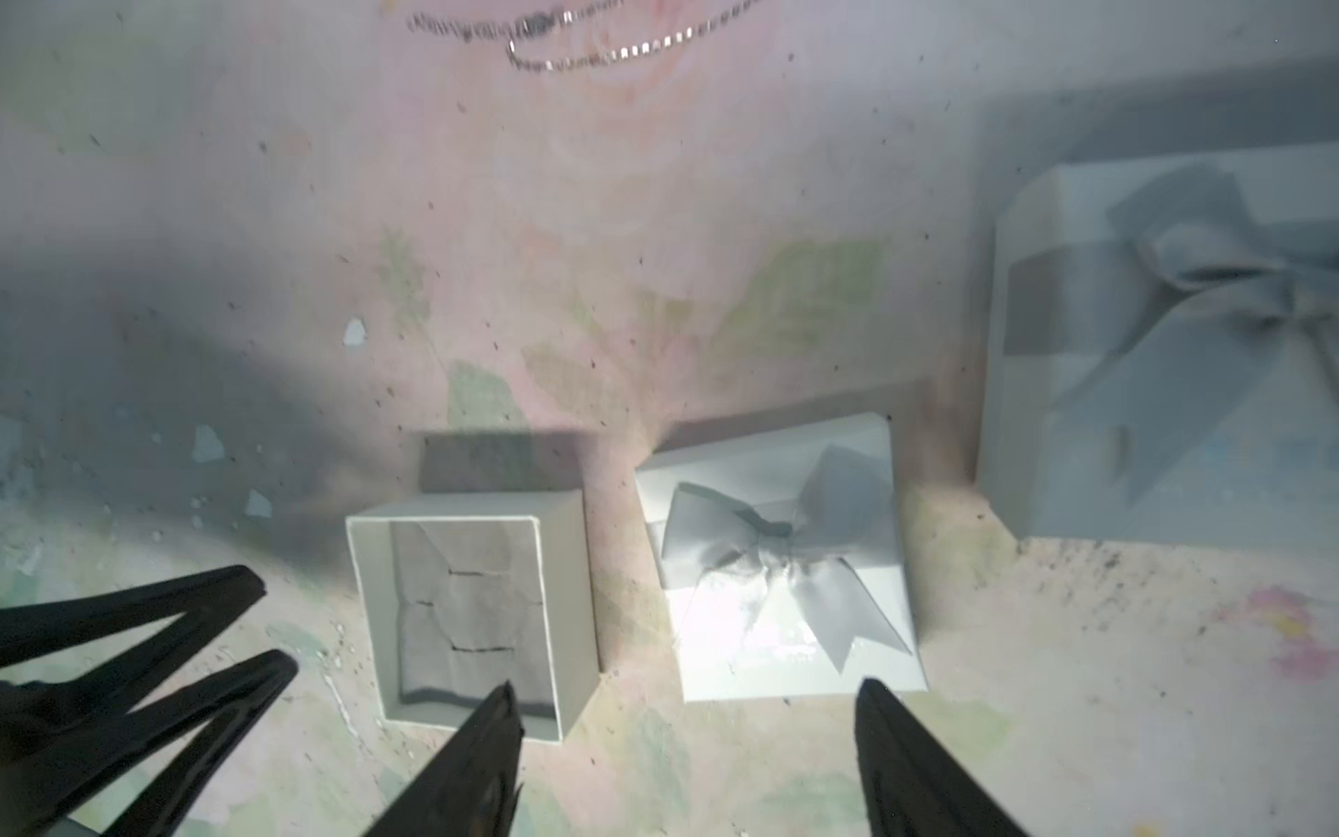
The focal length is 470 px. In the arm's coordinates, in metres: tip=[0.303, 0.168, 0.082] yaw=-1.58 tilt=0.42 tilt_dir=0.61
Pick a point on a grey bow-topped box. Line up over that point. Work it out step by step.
Grey bow-topped box: pixel (1160, 428)
Going straight down, the gripper lands at: (721, 586)
Offset right in the image ~ 0.098 m
Offset up in the image ~ 0.051 m
Image right, in the arm's axes = (cos(yaw), sin(yaw)) = (cos(-1.58), sin(-1.58)) = (-0.009, -1.000)
Image up, in the arm's axes = (-sin(yaw), cos(yaw)) = (1.000, -0.009)
Move = offset right * image right + offset up * image up = 0.098 * (-0.009, -1.000) + 0.051 * (1.000, -0.009) = (0.050, -0.098) m
Target = tip + move = (0.303, 0.168) + (0.050, -0.098) = (0.353, 0.070) m
Length of the move = sqrt(0.050**2 + (-0.098)**2) = 0.110 m
Lined up before the move (within 0.02 m)? 0.110 >= 0.02, so no
